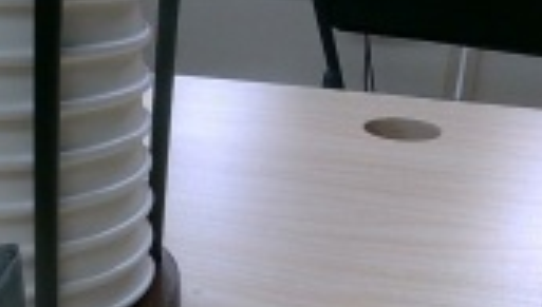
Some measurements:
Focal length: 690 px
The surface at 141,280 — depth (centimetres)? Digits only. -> 22.0
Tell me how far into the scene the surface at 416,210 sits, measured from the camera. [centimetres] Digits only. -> 33.7
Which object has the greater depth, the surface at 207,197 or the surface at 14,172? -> surface at 207,197
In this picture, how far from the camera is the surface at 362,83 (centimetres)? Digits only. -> 159.1
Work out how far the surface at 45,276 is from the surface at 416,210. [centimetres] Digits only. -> 20.2
